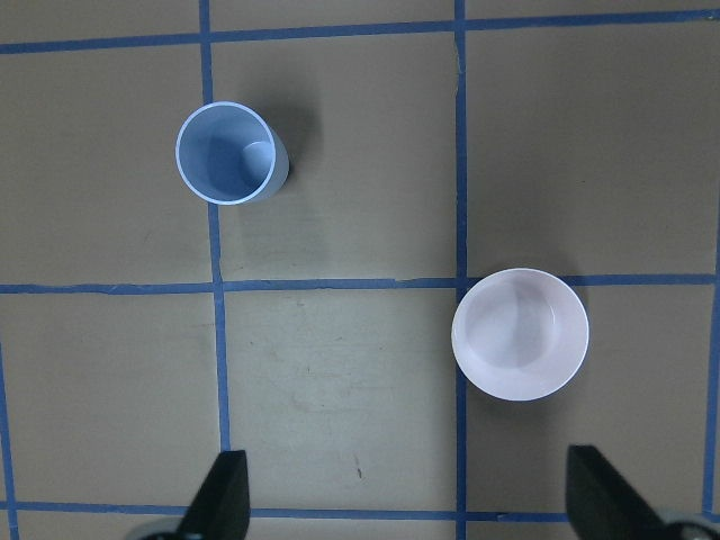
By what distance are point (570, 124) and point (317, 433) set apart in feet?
1.258

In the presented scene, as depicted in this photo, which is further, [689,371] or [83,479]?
[83,479]

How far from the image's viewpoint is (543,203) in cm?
48.8

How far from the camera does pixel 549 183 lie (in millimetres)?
486

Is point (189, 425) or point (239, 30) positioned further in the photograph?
point (189, 425)

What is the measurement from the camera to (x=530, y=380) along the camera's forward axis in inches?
18.77

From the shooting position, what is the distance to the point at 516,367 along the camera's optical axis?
497 mm

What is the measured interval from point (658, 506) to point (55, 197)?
66.9 centimetres

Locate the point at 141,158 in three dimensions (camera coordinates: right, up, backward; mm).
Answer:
(-216, 111, -508)

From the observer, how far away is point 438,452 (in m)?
0.519

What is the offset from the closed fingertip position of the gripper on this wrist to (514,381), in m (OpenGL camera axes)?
(0.127, -0.044, -0.320)

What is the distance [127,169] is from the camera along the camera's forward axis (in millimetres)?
510

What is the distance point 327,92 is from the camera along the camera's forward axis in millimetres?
491

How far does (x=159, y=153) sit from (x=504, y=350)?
1.262ft

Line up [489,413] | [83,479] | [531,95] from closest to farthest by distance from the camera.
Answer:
1. [531,95]
2. [489,413]
3. [83,479]

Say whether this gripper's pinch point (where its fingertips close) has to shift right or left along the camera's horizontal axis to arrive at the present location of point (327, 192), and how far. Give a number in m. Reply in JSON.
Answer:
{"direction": "left", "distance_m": 0.046}

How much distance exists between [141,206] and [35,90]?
0.498 feet

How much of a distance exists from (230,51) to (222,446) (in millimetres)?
389

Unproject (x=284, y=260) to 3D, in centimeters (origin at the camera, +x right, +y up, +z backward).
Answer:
(-7.7, 1.1, -51.0)

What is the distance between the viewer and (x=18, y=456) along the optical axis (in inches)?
21.55

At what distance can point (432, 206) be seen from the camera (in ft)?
1.625

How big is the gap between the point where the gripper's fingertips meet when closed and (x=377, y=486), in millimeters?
399

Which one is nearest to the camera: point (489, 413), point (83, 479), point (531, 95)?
point (531, 95)

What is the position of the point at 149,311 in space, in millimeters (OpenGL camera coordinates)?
(-214, -39, -523)

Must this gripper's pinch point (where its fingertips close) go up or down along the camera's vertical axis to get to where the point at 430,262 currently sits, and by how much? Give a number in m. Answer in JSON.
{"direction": "up", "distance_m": 0.067}

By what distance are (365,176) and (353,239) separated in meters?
0.061

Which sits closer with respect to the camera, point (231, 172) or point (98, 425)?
point (231, 172)
